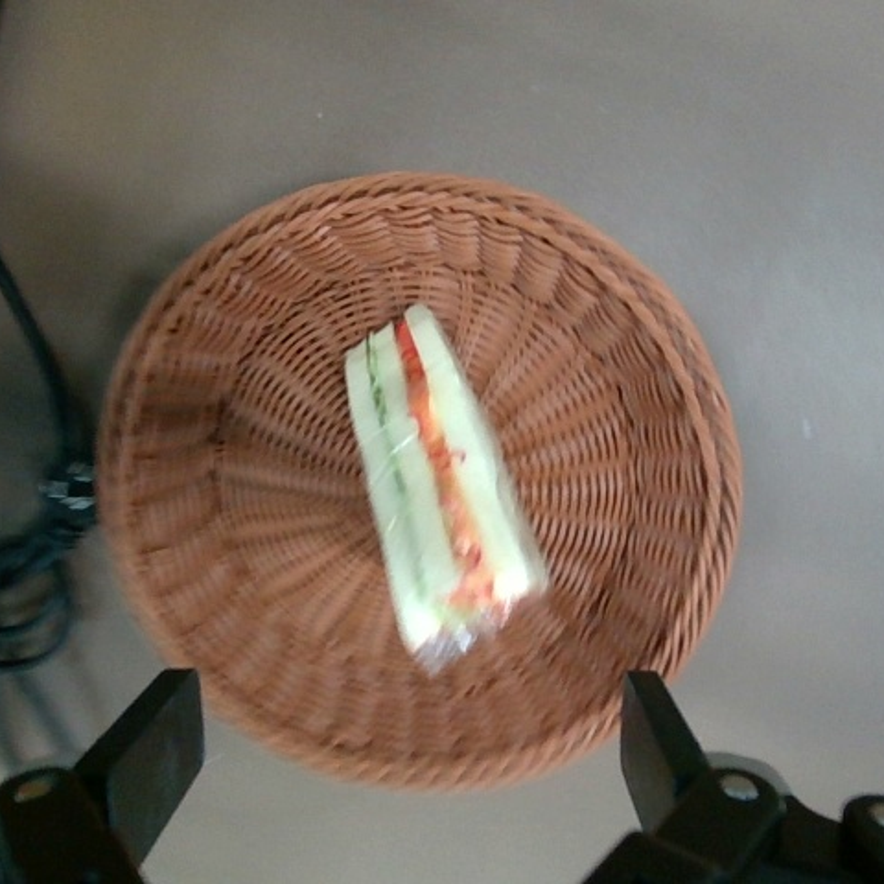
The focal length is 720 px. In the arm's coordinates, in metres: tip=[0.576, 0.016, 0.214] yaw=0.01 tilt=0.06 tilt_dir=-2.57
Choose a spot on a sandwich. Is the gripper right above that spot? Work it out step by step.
Sandwich: at (439, 487)
Spot straight below the gripper: (450, 540)
Offset right in the picture ~ -0.006 m
Offset up in the picture ~ 0.016 m
Picture right, in the arm's axes = (cos(yaw), sin(yaw)) = (cos(0.01), sin(0.01)) = (1.000, 0.010)
Picture up, in the arm's axes = (-sin(yaw), cos(yaw)) = (-0.010, 1.000)
Move = offset right * picture right + offset up * picture up = -0.006 * (1.000, 0.010) + 0.016 * (-0.010, 1.000) = (-0.006, 0.016) m
Target = tip + move = (0.576, 0.016) + (-0.006, 0.016) = (0.570, 0.032) m
Length of the move = sqrt((-0.006)**2 + 0.016**2) = 0.017 m
Lined up (within 0.02 m)? 0.017 < 0.02, so yes
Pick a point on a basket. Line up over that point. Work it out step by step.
Basket: at (247, 332)
Spot straight below the gripper: (450, 540)
Offset right in the picture ~ -0.104 m
Offset up in the picture ~ 0.074 m
Picture right, in the arm's axes = (cos(yaw), sin(yaw)) = (cos(0.01), sin(0.01)) = (1.000, 0.010)
Picture up, in the arm's axes = (-sin(yaw), cos(yaw)) = (-0.010, 1.000)
Move = offset right * picture right + offset up * picture up = -0.104 * (1.000, 0.010) + 0.074 * (-0.010, 1.000) = (-0.105, 0.073) m
Target = tip + move = (0.576, 0.016) + (-0.105, 0.073) = (0.471, 0.089) m
Length of the move = sqrt((-0.105)**2 + 0.073**2) = 0.128 m
Lined up to begin with (within 0.02 m)? 0.128 >= 0.02, so no
